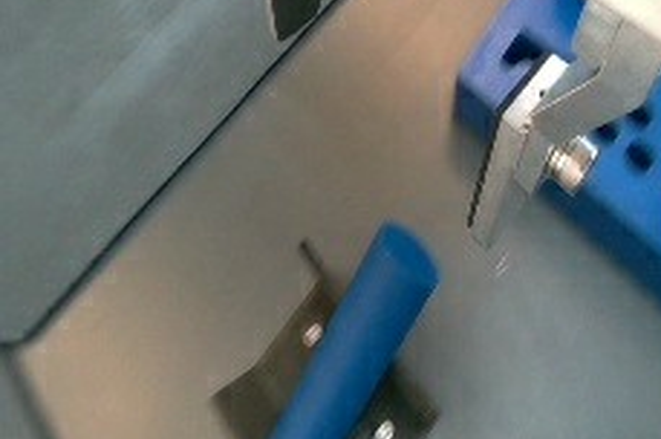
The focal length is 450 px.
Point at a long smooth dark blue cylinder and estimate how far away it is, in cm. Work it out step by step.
Position in the image: (396, 275)
Edges: (318, 350), (377, 381)
Apparent span = √((377 − 318)² + (381 − 350)²) = 67 px
Actual span ≈ 3.7 cm
Depth = focal length × actual span / apparent span = 450 × 3.7 / 67 = 24.9 cm
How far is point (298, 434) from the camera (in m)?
0.277
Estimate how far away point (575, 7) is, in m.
0.359
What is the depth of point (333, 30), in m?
0.440
